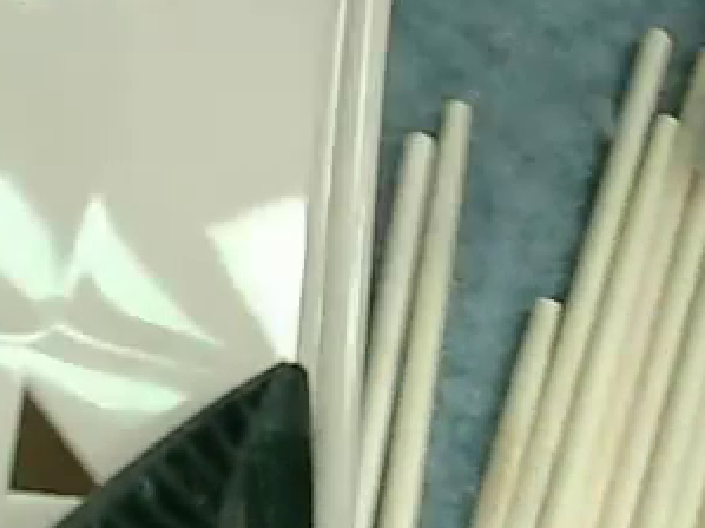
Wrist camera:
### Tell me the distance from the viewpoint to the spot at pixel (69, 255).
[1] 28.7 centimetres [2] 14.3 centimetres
2

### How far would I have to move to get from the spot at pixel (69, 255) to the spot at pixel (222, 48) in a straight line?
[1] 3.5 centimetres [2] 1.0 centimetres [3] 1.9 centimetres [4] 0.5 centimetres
1

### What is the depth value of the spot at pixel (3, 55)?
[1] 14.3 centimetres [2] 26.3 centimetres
1

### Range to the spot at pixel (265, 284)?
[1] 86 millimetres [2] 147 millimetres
2

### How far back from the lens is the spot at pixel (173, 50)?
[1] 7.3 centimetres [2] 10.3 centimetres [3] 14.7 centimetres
3

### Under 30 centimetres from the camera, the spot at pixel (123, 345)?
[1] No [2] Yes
2

